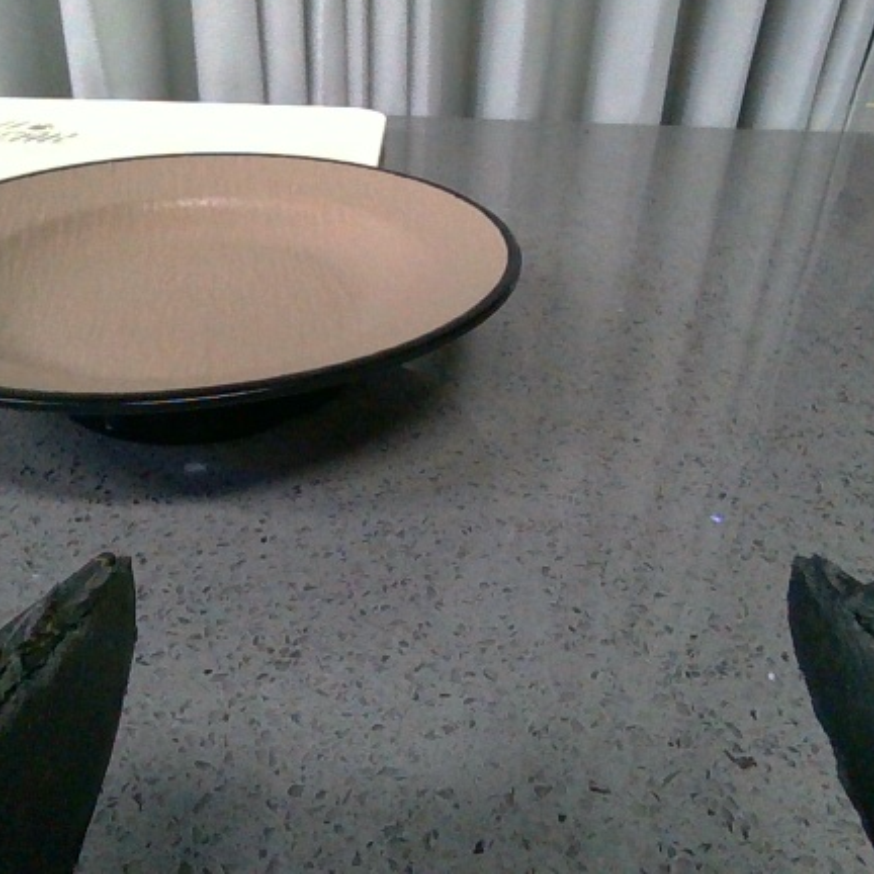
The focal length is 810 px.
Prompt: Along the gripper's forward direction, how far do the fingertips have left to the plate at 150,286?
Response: About 21 centimetres

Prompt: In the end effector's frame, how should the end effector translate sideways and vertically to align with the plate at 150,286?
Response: 10 centimetres to the left, 5 centimetres down

